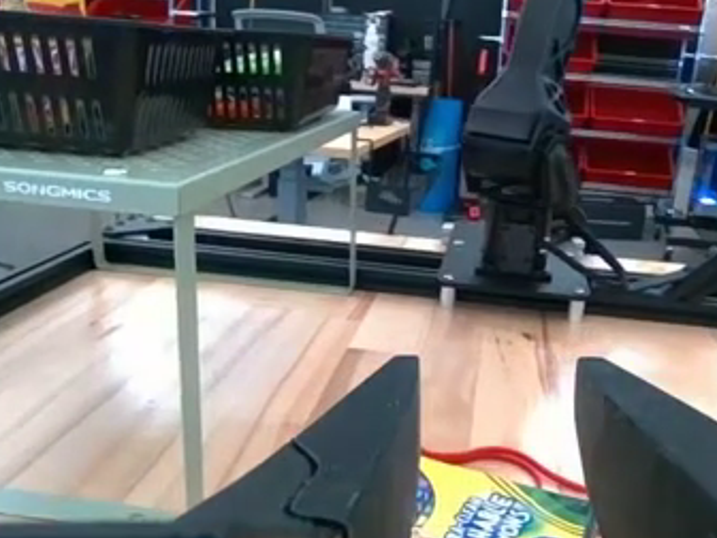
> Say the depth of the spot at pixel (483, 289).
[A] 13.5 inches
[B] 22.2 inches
B
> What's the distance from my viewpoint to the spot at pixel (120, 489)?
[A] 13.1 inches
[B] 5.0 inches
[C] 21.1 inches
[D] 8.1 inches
A
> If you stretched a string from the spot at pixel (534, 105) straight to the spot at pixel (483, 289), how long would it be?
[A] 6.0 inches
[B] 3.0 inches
A
